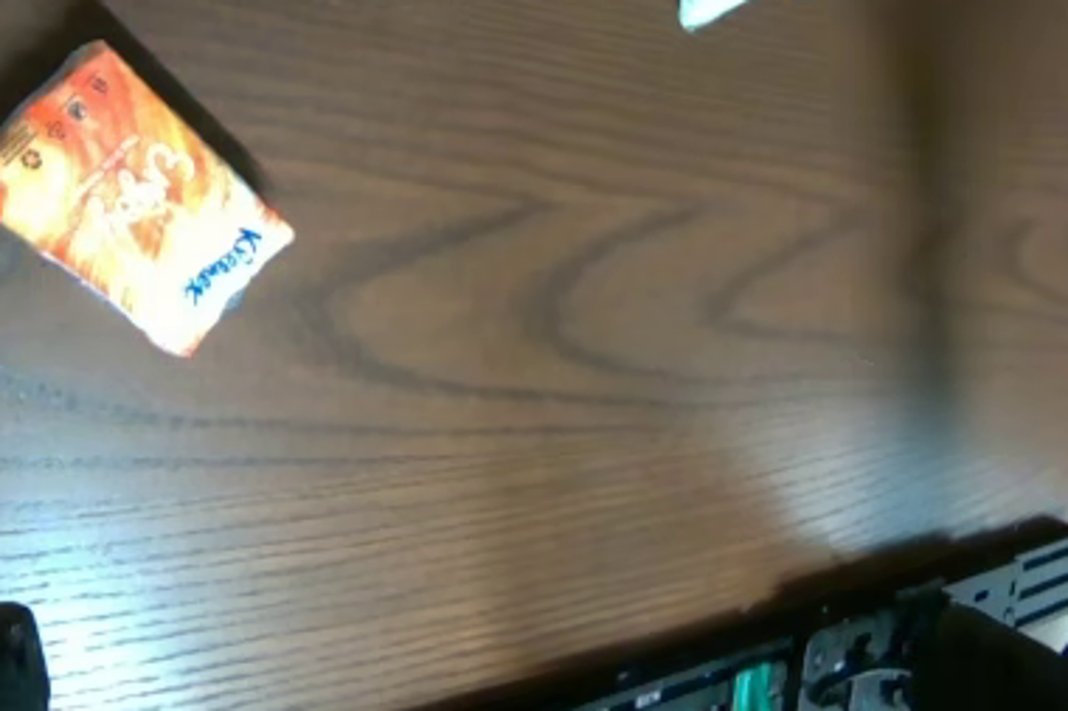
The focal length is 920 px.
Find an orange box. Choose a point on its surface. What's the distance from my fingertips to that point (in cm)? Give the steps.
Where the fingertips would meet: at (466, 657), depth ≈ 9.5 cm
Orange box: at (96, 175), depth ≈ 23.3 cm
Ahead = object depth - fingertip depth = 23.3 - 9.5 = 13.8 cm
Right of the fingertips ≈ -9.6 cm
Down from the fingertips ≈ -7.4 cm
Straight-line distance = √(ahead² + right² + down²) = √(13.8² + (-9.6)² + (-7.4)²) = 18.4 cm
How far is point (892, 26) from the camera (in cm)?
43.4
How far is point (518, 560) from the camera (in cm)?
37.7
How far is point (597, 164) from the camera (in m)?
0.357
